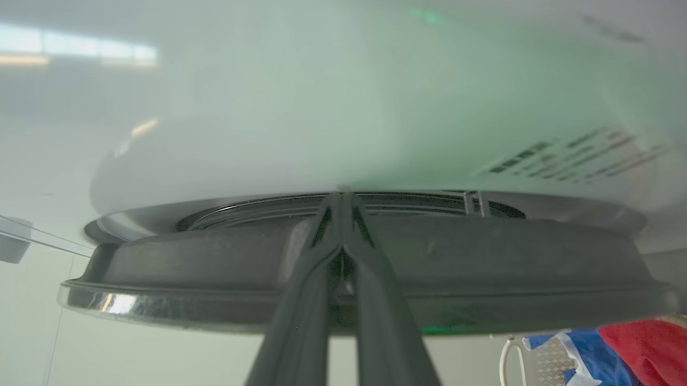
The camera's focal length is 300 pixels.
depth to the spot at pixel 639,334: 14.2 inches.
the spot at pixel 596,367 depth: 17.1 inches.
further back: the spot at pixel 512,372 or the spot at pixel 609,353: The spot at pixel 512,372.
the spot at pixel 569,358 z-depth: 20.3 inches.
